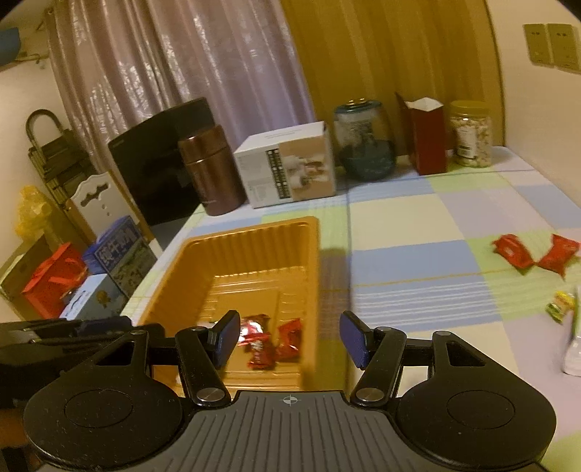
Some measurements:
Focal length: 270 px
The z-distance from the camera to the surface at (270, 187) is 544 mm.
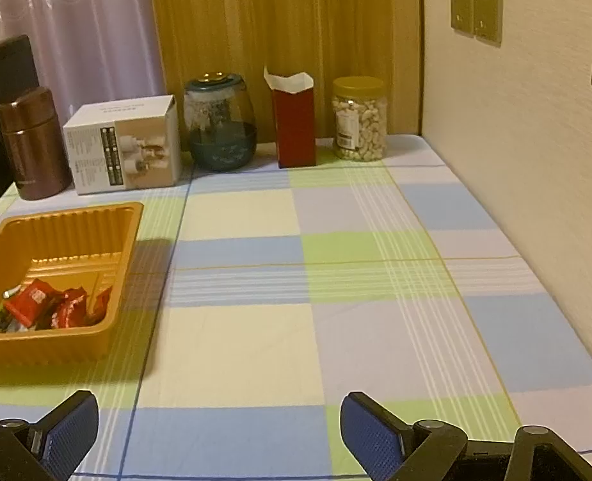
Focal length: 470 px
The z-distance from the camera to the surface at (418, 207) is 711 mm.
